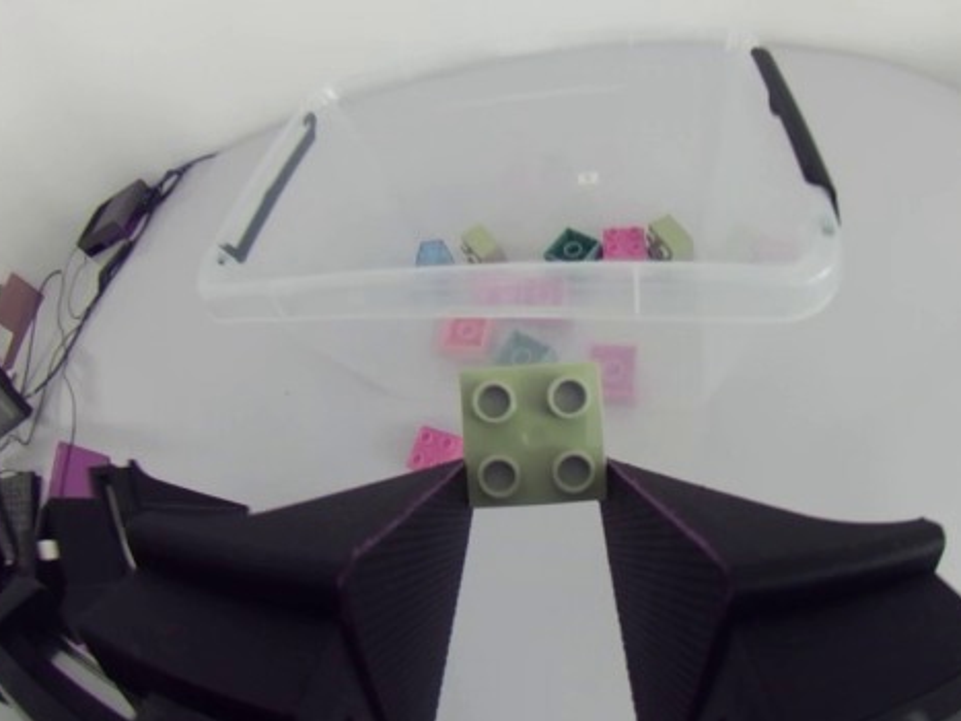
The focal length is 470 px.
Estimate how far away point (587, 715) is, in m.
0.213
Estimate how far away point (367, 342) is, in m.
0.230
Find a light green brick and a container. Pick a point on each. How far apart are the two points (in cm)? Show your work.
Light green brick: pixel (536, 437), depth ≈ 9.9 cm
Container: pixel (519, 289), depth ≈ 14.6 cm
Difference in the image plane ≈ 3.8 cm
Depth difference = 14.6 − 9.9 = 4.7 cm
Straight-line distance = √(difference in the image plane² + depth difference²) = √(3.8² + 4.7²) = 6.0 cm
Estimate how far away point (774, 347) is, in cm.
29.8
